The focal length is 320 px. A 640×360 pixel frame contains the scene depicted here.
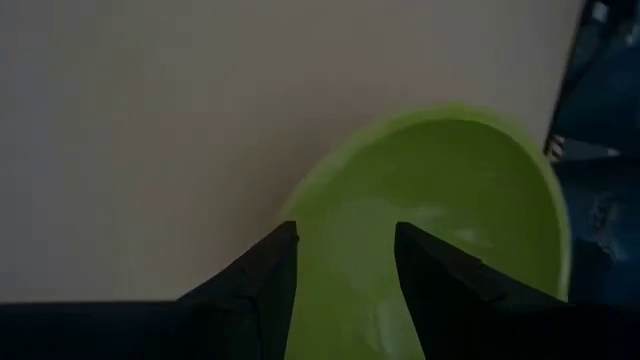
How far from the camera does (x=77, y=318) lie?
0.111 feet

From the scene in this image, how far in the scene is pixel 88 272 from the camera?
16.8 cm

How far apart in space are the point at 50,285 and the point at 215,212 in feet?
0.286

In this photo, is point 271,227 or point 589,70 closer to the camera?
point 271,227

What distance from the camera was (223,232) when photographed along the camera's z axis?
0.195 m

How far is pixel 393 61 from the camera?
23.0 centimetres

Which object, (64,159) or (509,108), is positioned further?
(509,108)

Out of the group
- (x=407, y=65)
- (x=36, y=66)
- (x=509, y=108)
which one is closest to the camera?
(x=36, y=66)

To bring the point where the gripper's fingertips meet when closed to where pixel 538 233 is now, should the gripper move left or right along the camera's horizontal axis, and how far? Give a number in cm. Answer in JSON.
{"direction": "right", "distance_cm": 12.8}

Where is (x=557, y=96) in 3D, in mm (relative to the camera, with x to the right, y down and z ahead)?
(225, -83, 307)

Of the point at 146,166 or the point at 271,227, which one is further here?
the point at 271,227

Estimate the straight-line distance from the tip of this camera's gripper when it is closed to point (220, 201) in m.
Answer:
0.109

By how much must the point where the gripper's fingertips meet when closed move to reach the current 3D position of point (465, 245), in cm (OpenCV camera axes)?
(8.8, 2.4, 11.1)

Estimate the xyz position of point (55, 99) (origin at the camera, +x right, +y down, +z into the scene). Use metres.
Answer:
(-0.128, -0.040, 0.154)

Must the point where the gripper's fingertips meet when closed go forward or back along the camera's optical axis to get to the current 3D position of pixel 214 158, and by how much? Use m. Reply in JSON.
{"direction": "forward", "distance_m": 0.078}

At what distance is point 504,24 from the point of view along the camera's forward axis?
0.888 ft

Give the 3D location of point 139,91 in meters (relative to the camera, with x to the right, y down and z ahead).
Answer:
(-0.096, -0.048, 0.168)

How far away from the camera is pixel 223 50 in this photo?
0.183m

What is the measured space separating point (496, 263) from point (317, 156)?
0.141m

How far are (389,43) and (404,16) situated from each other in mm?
24

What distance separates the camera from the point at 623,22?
290 mm

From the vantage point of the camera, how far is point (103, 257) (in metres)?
0.170

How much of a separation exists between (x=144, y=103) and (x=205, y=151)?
3.9cm

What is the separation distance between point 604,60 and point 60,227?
0.433m

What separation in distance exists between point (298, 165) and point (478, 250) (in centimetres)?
13.5

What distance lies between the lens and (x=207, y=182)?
0.187 meters

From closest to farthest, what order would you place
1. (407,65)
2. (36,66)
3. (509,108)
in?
(36,66) → (407,65) → (509,108)
